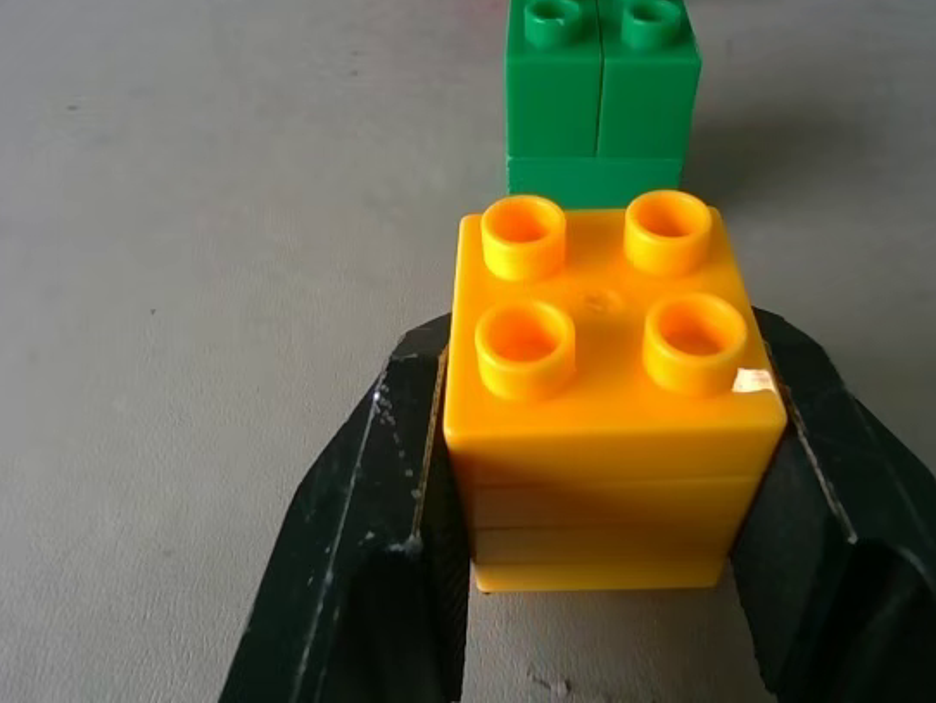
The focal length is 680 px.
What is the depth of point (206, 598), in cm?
9.5
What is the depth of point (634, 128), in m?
0.123
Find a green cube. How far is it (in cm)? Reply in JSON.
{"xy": [551, 56], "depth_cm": 11.3}
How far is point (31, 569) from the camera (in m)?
0.098
